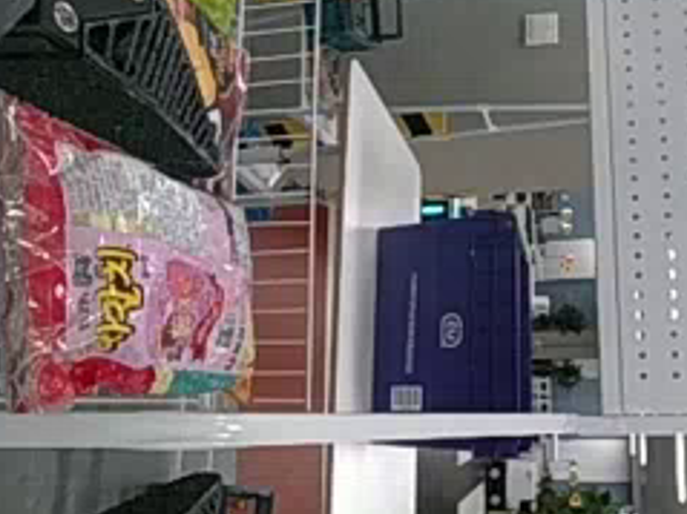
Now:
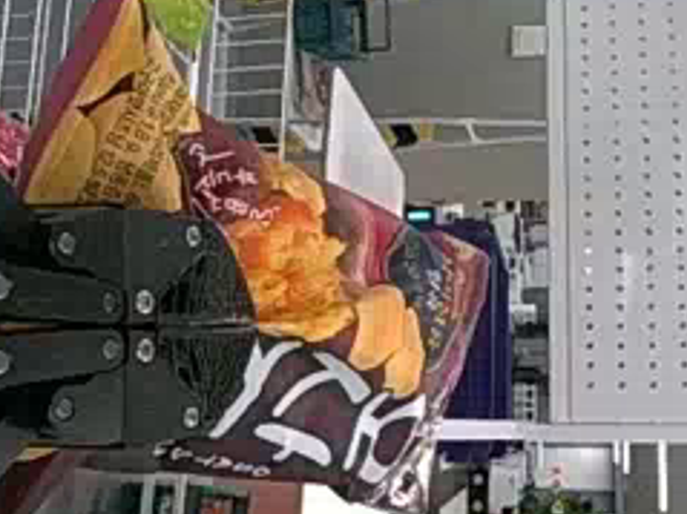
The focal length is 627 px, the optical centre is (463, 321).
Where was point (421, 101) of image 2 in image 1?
[434, 90]
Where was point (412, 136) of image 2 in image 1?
[425, 126]
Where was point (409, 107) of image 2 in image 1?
[423, 97]
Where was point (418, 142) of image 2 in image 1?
[432, 132]
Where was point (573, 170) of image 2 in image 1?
[619, 154]
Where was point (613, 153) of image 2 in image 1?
[660, 135]
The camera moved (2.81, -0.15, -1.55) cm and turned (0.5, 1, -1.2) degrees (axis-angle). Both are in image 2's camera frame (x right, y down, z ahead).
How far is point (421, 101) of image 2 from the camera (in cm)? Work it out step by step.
In image 1: (434, 90)
Lens distortion: small
With the camera's turn undone = (434, 90) rotated by (-0.5, -1, 1.2) degrees = (428, 95)
Disparity in x = 428 - 421 = 7 px, too small to triangulate
Estimated depth ~ 239.5 cm
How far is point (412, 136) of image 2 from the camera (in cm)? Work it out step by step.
In image 1: (425, 126)
Lens distortion: small
With the camera's turn undone = (425, 126) rotated by (-0.5, -1, 1.2) degrees = (418, 131)
Disparity in x = 418 - 412 = 6 px, too small to triangulate
Estimated depth ~ 231.4 cm
